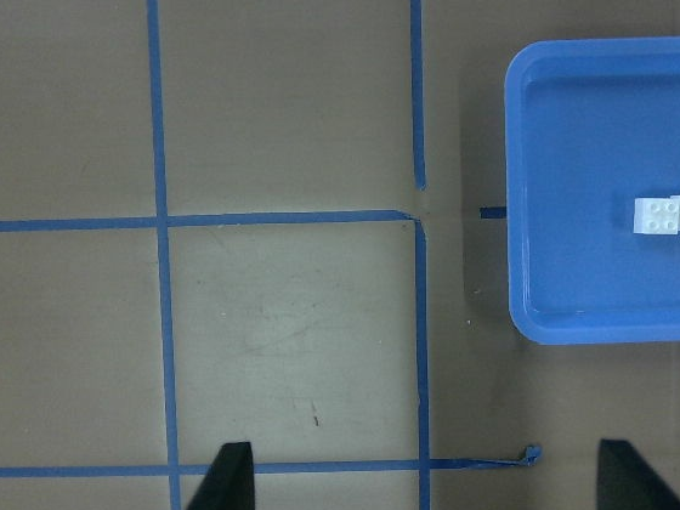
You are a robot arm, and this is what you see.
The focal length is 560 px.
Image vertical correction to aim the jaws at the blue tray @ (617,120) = up
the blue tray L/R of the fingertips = right
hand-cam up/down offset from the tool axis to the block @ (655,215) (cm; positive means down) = -4.5
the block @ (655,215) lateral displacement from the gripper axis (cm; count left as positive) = -22.8
